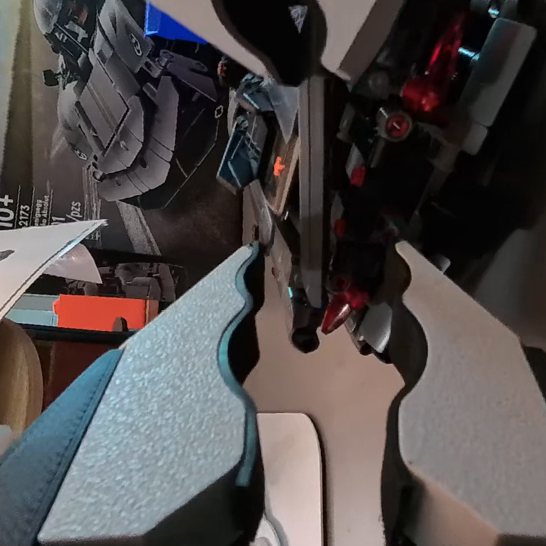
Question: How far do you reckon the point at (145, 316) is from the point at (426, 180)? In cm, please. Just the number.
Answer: 168.2

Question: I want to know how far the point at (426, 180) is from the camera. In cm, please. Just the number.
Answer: 13.9

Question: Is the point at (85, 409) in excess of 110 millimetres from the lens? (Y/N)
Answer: N

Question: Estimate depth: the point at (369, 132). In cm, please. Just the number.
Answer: 12.8

